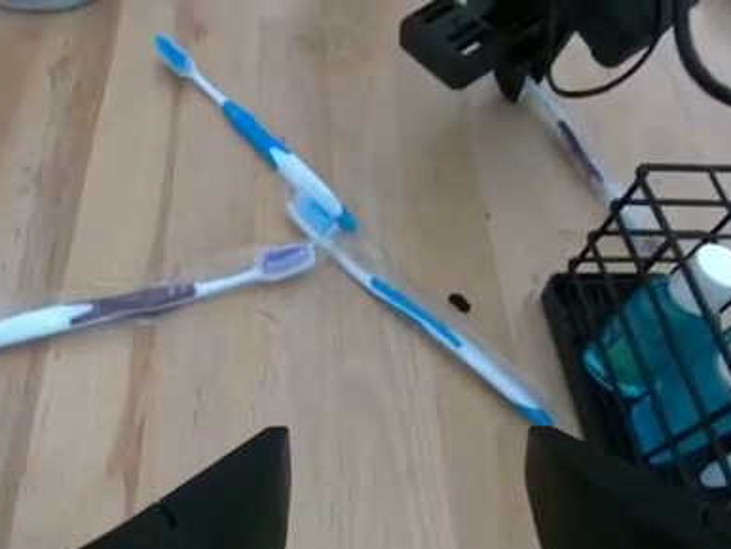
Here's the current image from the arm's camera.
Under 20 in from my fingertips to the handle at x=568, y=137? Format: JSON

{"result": true}

